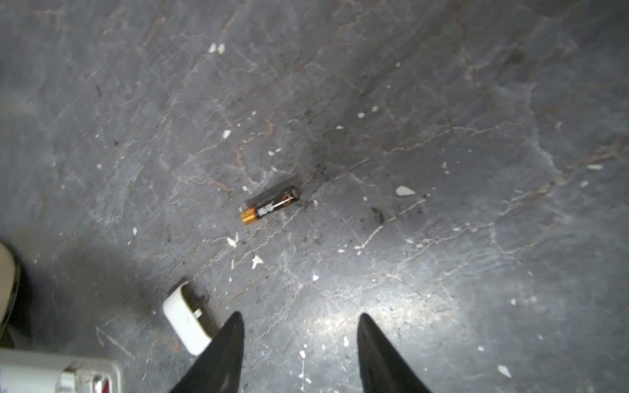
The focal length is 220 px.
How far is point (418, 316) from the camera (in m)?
0.131
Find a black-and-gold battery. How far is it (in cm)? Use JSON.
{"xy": [287, 197], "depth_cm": 13.9}
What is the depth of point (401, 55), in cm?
11.4
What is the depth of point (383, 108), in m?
0.121
